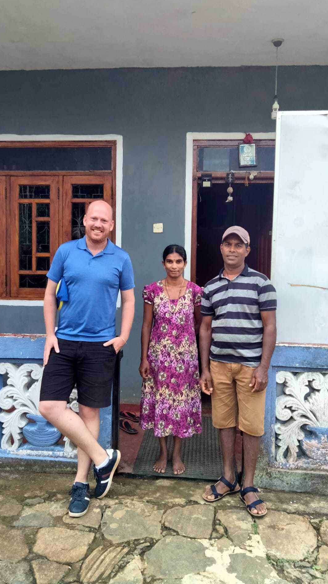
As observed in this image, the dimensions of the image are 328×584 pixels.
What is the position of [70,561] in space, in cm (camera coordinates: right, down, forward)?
(-47, 135, 207)

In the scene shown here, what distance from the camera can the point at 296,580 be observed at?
198 cm

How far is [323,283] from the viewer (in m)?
2.75

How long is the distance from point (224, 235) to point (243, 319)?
531mm

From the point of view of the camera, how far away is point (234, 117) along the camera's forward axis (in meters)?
4.17

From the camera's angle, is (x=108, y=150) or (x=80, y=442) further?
(x=108, y=150)

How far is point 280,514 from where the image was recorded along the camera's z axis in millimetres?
2473

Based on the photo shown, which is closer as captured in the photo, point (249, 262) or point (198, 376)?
point (198, 376)

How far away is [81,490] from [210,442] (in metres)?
1.32

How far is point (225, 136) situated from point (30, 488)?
358 cm

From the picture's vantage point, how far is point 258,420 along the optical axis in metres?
2.54

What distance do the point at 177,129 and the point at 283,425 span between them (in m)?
3.05

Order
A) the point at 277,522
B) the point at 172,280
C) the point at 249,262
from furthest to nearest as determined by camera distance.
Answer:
1. the point at 249,262
2. the point at 172,280
3. the point at 277,522

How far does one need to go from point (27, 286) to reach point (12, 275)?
0.67 feet

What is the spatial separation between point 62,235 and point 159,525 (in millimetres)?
3021

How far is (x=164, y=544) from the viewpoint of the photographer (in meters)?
2.20

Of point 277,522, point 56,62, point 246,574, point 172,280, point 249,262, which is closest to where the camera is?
point 246,574

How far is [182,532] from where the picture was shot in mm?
2297

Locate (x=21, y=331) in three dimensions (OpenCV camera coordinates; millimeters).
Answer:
(-1554, 423, 4445)

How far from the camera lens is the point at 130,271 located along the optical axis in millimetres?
2589

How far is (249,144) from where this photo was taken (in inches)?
164

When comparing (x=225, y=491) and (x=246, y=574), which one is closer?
(x=246, y=574)

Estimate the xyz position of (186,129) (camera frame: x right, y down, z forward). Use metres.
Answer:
(0.24, -1.69, 4.21)
